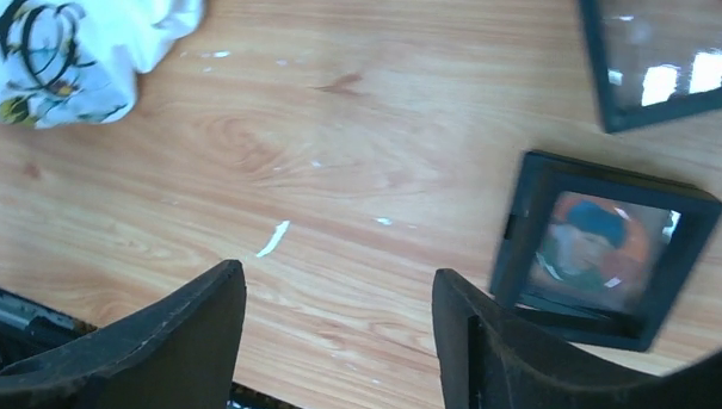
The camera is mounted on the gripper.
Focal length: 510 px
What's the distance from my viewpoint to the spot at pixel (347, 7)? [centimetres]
24.1 cm

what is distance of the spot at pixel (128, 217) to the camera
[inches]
13.4 in

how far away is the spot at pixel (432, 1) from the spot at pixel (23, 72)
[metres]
0.217 m

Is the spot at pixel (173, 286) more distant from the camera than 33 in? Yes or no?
no

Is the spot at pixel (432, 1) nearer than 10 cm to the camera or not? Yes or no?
no

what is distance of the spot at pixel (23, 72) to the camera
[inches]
10.6 in

